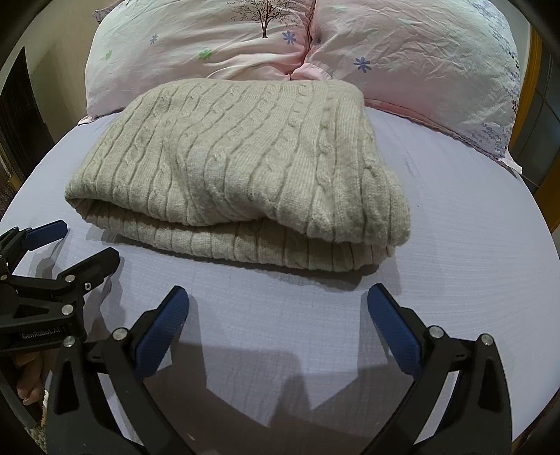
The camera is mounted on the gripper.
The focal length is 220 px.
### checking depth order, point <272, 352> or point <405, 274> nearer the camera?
Point <272, 352> is nearer.

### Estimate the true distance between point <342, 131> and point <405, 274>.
Roughly 9.8 centimeters in a straight line.

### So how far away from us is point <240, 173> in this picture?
About 9.3 centimeters from the camera.

